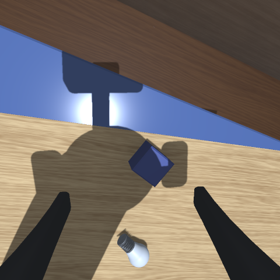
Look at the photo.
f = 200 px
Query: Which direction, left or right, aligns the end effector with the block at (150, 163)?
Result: Right
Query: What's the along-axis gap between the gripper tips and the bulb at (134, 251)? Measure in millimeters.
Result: Approx. 43 mm
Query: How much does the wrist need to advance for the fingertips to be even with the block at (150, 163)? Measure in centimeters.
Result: Approx. 4.4 cm
